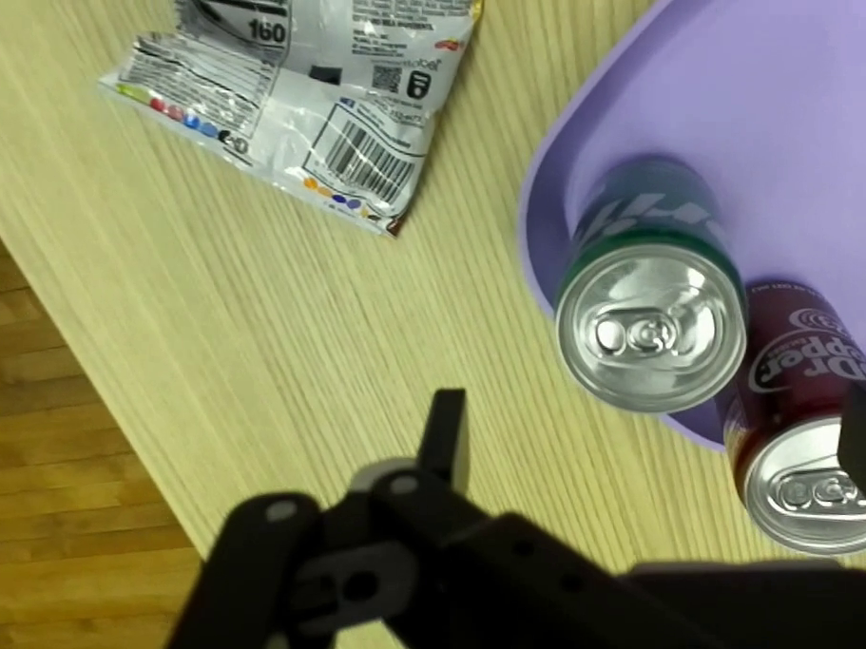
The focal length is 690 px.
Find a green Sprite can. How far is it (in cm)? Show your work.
Position in the image: (651, 302)
Edge pixels: (562, 285), (741, 285)
Apparent size = 741 - 562 = 179 px
Actual size ≈ 4.9 cm
Depth = focal length × actual size / apparent size = 690 × 4.9 / 179 = 18.9 cm
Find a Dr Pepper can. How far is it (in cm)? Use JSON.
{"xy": [811, 509], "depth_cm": 21.6}
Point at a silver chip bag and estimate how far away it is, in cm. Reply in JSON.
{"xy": [300, 84], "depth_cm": 24.8}
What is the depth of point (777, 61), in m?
0.260
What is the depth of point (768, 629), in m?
0.083
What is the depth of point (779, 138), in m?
0.271
